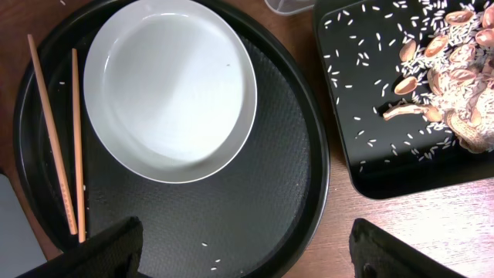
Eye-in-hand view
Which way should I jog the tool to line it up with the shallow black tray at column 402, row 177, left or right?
Right.
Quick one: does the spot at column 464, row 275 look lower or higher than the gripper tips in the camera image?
Lower.
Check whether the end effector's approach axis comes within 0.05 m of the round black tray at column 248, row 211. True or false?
False.
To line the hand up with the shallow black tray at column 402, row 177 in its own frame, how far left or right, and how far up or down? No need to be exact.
Right: 0.16 m, down: 0.07 m.
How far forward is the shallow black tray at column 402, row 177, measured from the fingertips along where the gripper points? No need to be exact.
0.14 m.
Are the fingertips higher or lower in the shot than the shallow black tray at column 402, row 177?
Lower.
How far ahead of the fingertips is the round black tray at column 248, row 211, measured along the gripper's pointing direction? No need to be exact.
0.15 m.
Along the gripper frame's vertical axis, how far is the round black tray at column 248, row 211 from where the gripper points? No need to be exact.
Down: 0.12 m.
